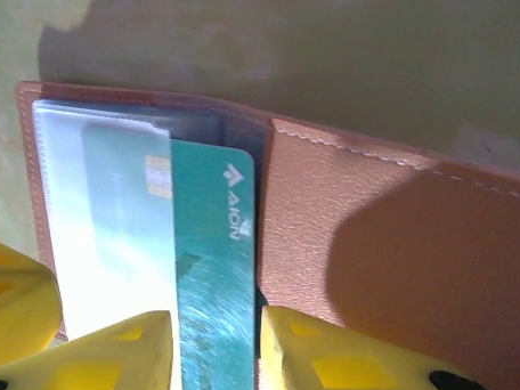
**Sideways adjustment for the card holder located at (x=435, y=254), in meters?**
Right: 0.041 m.

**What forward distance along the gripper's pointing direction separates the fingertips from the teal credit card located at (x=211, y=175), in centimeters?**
2.0 cm.

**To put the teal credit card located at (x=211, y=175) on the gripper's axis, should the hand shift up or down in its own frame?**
Up.

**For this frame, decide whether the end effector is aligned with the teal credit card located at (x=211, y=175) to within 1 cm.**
No.

